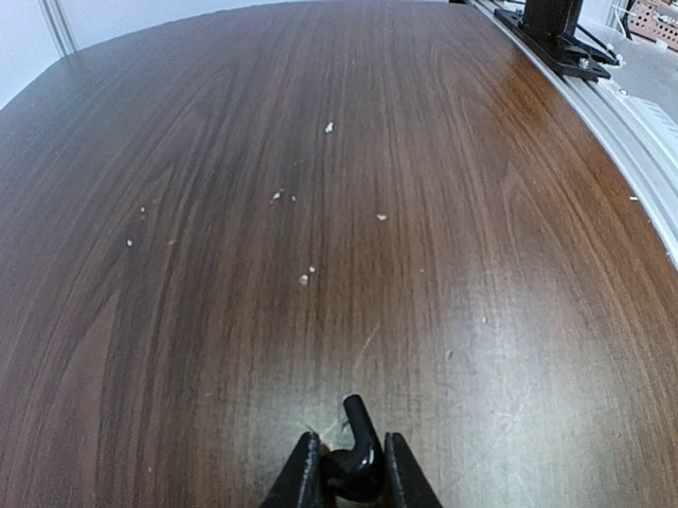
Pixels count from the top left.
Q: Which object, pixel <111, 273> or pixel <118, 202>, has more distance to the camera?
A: pixel <118, 202>
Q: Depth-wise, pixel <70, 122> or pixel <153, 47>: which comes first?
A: pixel <70, 122>
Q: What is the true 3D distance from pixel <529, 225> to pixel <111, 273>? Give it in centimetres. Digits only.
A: 19.2
